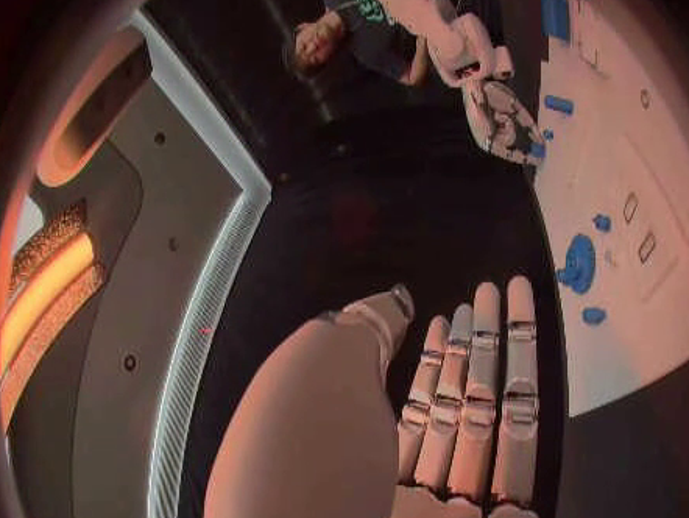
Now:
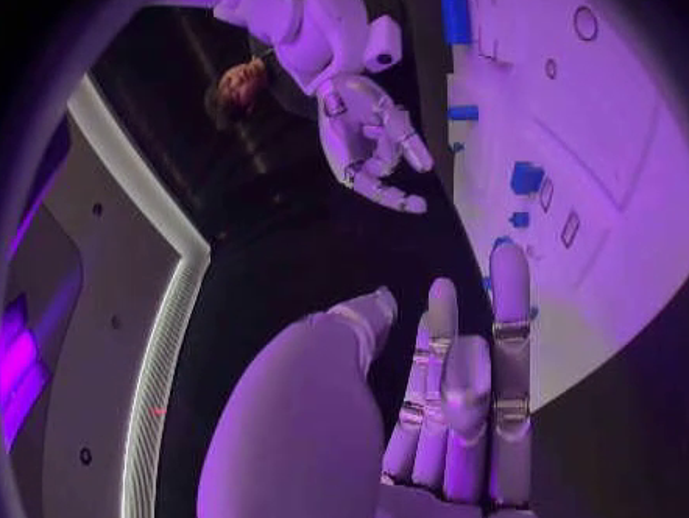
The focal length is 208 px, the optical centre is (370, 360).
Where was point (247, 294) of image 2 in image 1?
[305, 236]
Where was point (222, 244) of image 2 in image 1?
[283, 185]
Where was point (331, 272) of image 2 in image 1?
[394, 229]
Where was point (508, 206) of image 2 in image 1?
[594, 207]
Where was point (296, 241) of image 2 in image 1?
[361, 192]
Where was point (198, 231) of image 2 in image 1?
[260, 170]
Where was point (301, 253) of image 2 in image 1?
[365, 205]
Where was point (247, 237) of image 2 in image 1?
[308, 182]
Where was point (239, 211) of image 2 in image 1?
[302, 155]
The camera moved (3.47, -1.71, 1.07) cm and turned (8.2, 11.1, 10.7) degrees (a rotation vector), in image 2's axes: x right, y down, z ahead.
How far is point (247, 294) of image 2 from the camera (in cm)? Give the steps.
In image 1: (305, 236)
Lens distortion: too large to triangulate
Estimated depth ≈ 101.9 cm
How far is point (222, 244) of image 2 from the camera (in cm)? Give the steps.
In image 1: (283, 185)
Lens distortion: too large to triangulate
Estimated depth ≈ 142.7 cm
